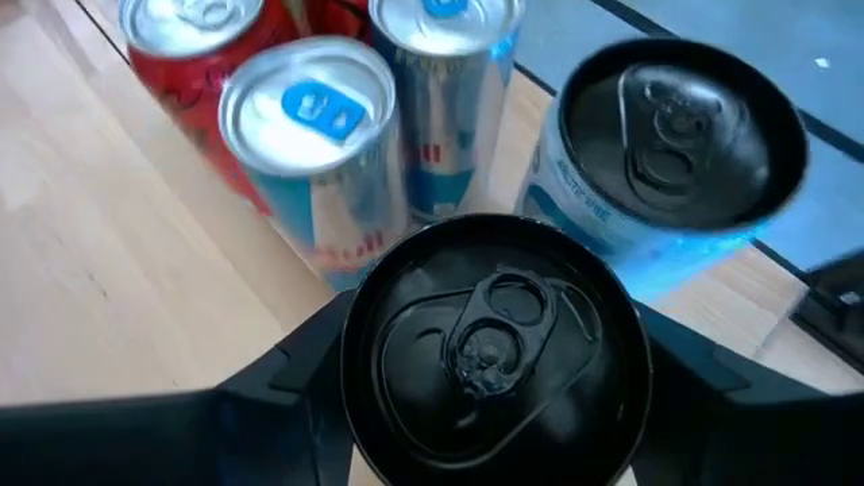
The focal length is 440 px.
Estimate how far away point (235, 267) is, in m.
0.298
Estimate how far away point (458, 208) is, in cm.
22.5
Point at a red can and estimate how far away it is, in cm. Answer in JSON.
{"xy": [193, 38], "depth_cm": 15.7}
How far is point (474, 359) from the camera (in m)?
0.081
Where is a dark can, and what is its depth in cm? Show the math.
Pixel: (496, 357)
Edge pixels: (342, 350), (648, 350)
Size in the image = 648 - 342 = 306 px
Physical size ≈ 5.7 cm
Distance from the camera = focal length · physical size / size in the image = 440 · 5.7 / 306 = 8.2 cm
